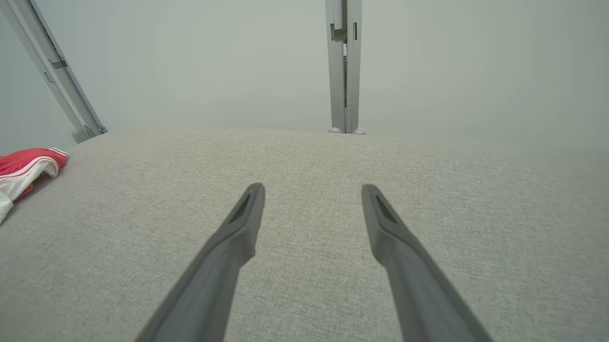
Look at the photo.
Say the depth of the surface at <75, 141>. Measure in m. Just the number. 0.930
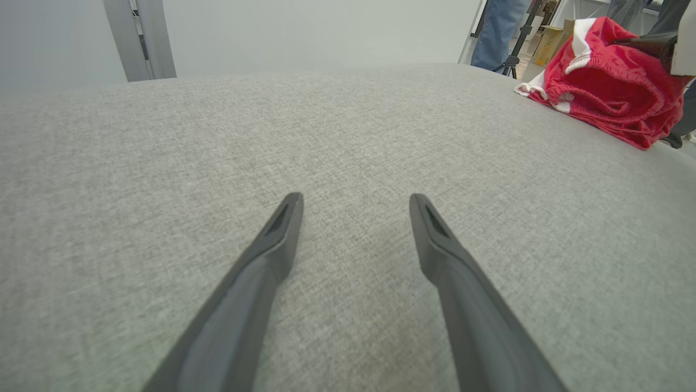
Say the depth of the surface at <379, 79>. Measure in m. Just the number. 0.380
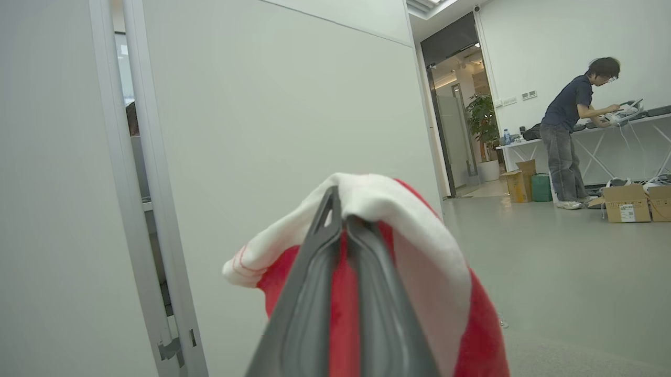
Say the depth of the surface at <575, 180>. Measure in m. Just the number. 2.539
